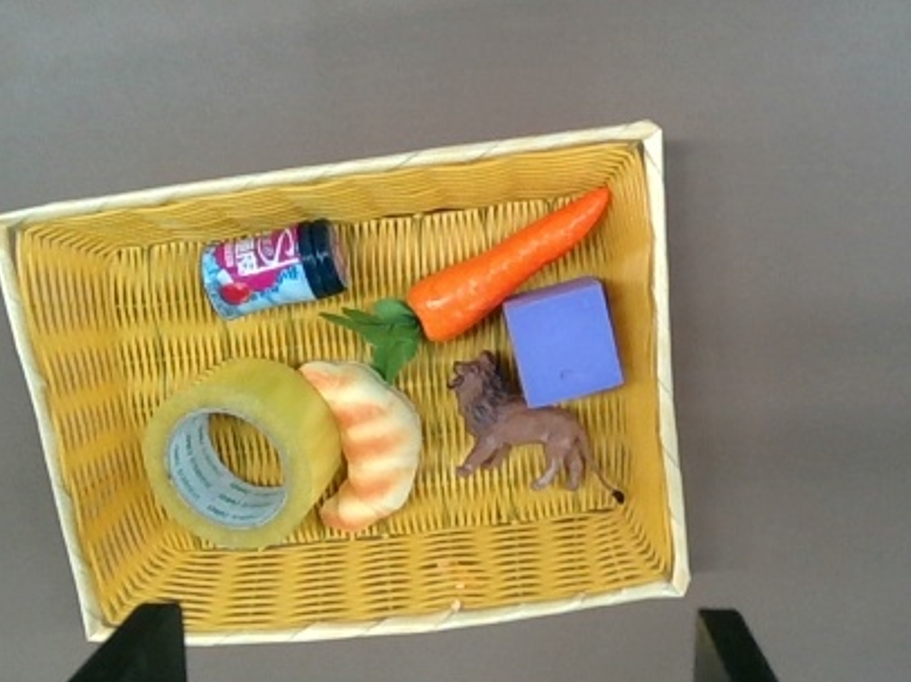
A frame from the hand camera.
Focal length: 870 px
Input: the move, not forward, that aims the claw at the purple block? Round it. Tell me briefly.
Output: 2 inches right and 0 inches up, roughly.
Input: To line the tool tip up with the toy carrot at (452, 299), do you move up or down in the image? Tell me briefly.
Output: Up in the wrist-cam view.
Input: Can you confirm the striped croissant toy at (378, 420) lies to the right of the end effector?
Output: No
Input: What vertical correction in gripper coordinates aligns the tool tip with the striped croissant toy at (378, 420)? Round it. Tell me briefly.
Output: Move the gripper 2 inches down.
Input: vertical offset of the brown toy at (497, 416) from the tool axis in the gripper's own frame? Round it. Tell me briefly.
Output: Move 2 inches down.
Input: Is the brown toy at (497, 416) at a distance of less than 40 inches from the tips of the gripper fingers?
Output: Yes
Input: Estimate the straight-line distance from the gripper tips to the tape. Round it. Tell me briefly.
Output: approx 17 inches
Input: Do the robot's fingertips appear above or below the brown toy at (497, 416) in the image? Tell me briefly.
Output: In the image, the robot's fingertips are below the brown toy at (497, 416).
